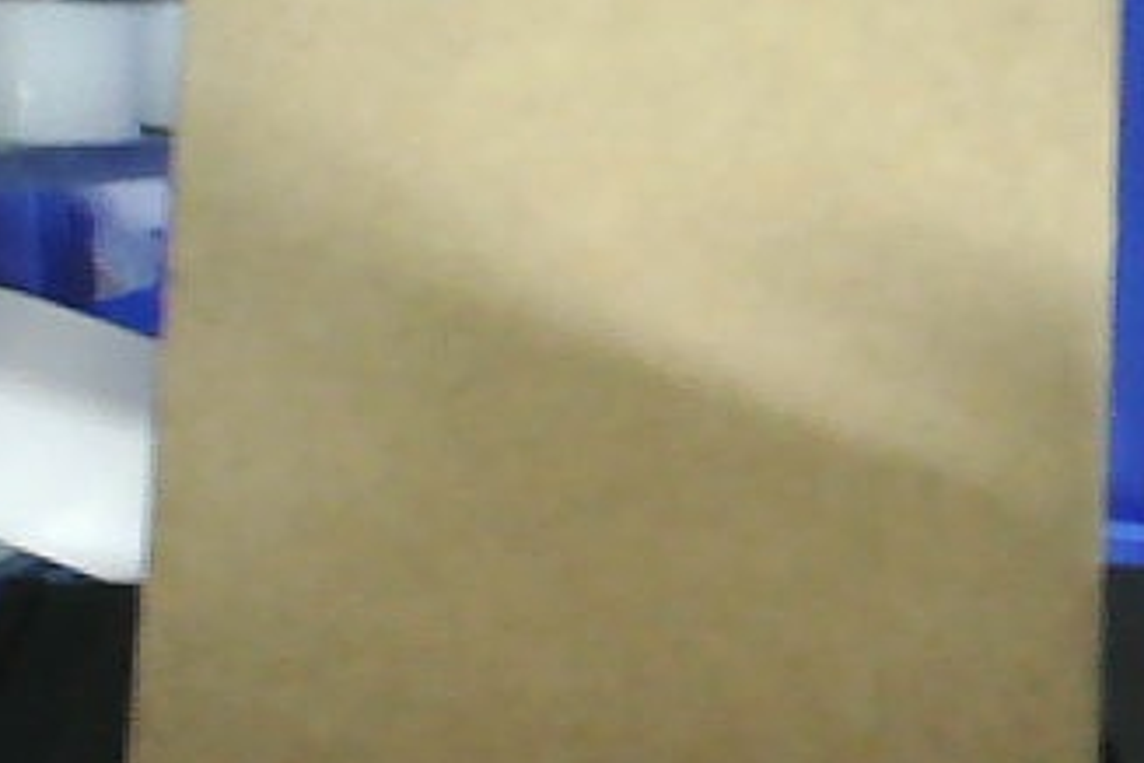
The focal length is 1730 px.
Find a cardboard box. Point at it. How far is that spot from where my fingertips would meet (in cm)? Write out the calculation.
Where the fingertips would meet: pixel (586, 651), depth: about 12.0 cm
Cardboard box: pixel (641, 316), depth: about 9.2 cm
Forward = object depth - fingertip depth = 9.2 - 12.0 = -2.8 cm
Right of the fingertips: about 0.3 cm
Down from the fingertips: about -2.5 cm
Total distance = sqrt(forward^2 + right^2 + down^2) = sqrt((-2.8)^2 + 0.3^2 + (-2.5)^2) = 3.8 cm
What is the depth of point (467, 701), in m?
0.090
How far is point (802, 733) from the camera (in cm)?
8.9
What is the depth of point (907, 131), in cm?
9.2
